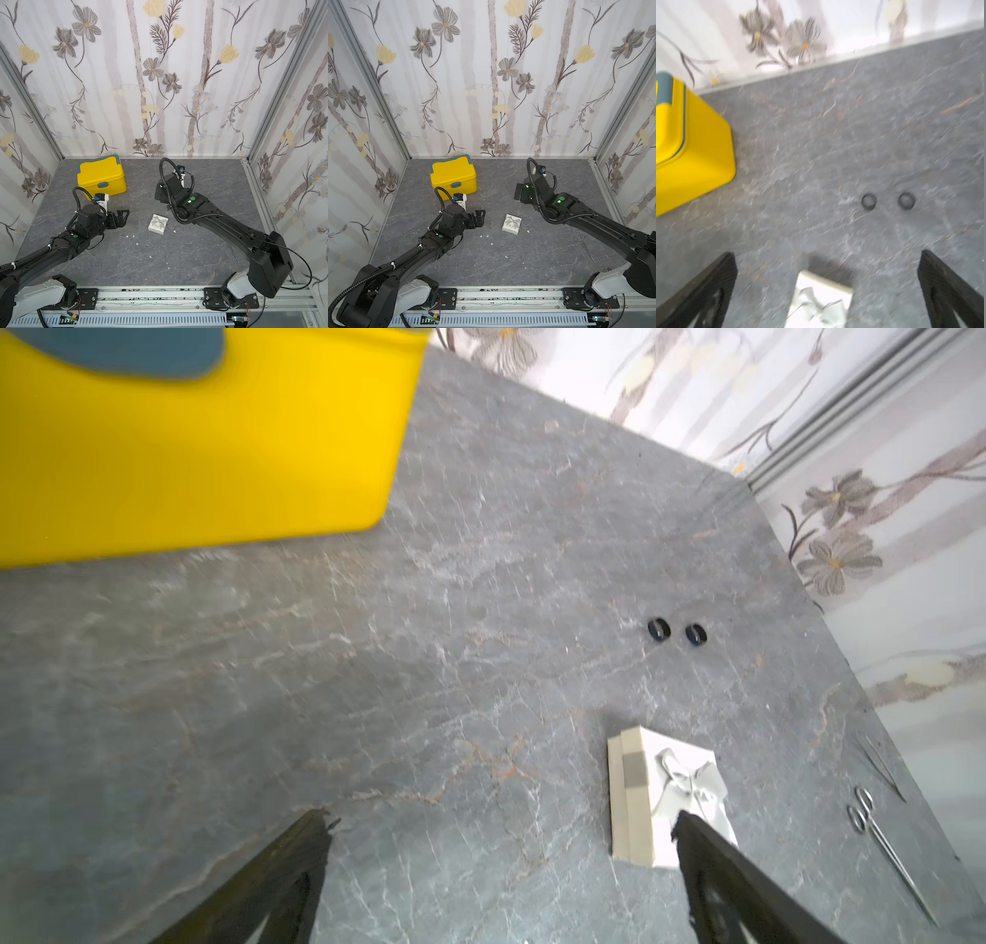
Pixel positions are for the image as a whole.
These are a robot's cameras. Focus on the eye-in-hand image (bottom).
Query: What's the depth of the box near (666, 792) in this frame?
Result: It's 21.1 centimetres away.
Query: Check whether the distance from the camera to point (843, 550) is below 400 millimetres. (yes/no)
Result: No.
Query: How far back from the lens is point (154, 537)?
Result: Depth: 16.4 centimetres.
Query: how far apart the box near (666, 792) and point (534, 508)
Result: Just about 24.3 centimetres.
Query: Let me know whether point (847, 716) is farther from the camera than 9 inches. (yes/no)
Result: Yes.
